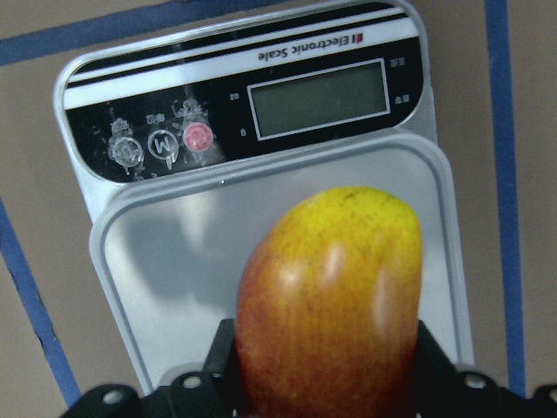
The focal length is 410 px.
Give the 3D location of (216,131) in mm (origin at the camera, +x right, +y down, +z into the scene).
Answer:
(-30, -33, 177)

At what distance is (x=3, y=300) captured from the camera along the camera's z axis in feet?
0.678

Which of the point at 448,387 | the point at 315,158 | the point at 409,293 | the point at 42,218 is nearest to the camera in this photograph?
the point at 448,387

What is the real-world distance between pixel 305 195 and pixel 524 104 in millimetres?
117

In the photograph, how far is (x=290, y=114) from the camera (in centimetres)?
17.7

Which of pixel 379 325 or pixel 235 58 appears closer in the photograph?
pixel 379 325

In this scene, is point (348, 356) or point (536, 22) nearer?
point (348, 356)

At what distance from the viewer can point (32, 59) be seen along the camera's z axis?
176 mm

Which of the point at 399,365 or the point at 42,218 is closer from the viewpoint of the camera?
the point at 399,365

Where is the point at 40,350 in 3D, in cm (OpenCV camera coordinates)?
(-13.1, 7.6, 21.6)

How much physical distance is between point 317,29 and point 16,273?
18.6cm

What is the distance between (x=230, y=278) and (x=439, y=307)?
98 millimetres

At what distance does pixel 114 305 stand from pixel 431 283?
0.475 feet

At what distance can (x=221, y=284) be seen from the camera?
184mm

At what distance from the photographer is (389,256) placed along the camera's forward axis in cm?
12.4

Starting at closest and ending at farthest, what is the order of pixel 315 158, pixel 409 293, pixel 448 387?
pixel 448 387
pixel 409 293
pixel 315 158

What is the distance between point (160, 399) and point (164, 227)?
0.292 feet

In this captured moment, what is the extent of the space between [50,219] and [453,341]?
0.667 ft

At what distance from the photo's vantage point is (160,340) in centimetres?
19.1

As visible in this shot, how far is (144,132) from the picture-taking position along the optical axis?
17.6cm

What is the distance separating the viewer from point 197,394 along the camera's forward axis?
0.327ft

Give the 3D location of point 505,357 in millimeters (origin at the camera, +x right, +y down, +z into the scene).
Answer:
(128, 87, 237)

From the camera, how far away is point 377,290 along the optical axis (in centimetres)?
12.0
